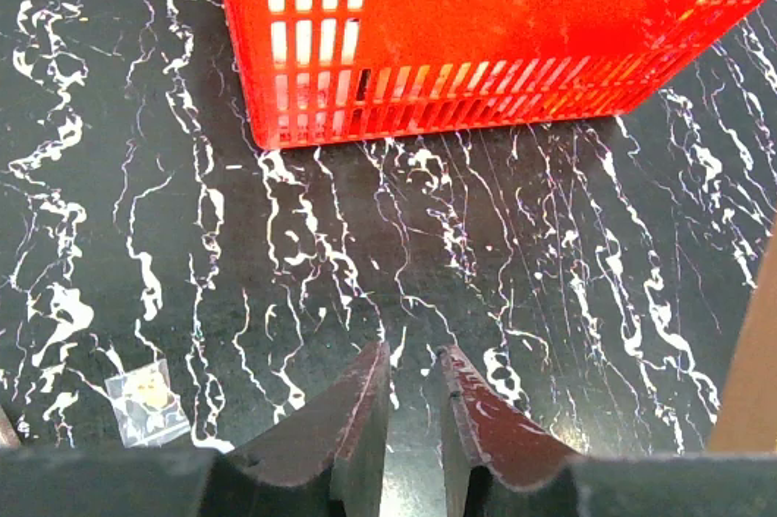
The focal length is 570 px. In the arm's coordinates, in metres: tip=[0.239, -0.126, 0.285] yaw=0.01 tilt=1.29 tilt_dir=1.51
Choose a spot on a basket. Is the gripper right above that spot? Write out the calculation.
Basket: pixel (374, 32)
Where the gripper would land: (319, 465)
Gap right in the picture: about 0.001 m
Gap up in the picture: about 0.247 m
Picture right, in the arm's axes = (cos(yaw), sin(yaw)) = (cos(0.01), sin(0.01)) = (1.000, 0.010)
Picture up, in the arm's axes = (-sin(yaw), cos(yaw)) = (-0.010, 1.000)
Move = gap right * picture right + gap up * picture up = 0.001 * (1.000, 0.010) + 0.247 * (-0.010, 1.000) = (-0.001, 0.247) m
Goal = tip + move = (0.239, -0.126) + (-0.001, 0.247) = (0.238, 0.121) m
Length of the move = sqrt((-0.001)^2 + 0.247^2) = 0.247 m
Lined up (within 0.02 m)? 0.247 >= 0.02, so no
